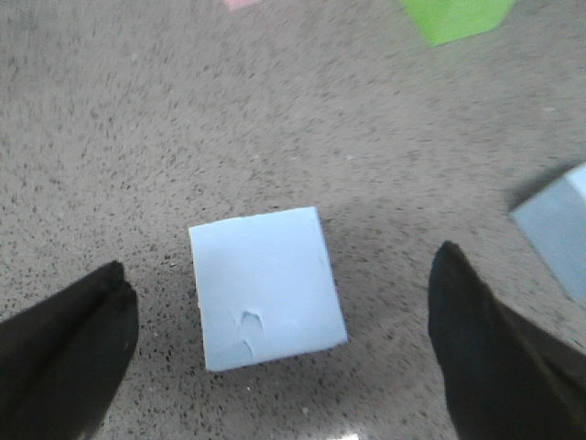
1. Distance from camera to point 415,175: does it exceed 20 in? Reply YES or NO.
NO
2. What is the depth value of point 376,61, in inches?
Around 12.7 in
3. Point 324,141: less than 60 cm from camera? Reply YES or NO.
YES
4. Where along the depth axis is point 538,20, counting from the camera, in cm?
Around 35.5 cm
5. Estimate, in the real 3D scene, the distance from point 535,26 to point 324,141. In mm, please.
Around 203 mm
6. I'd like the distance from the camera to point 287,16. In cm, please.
Around 33.2 cm
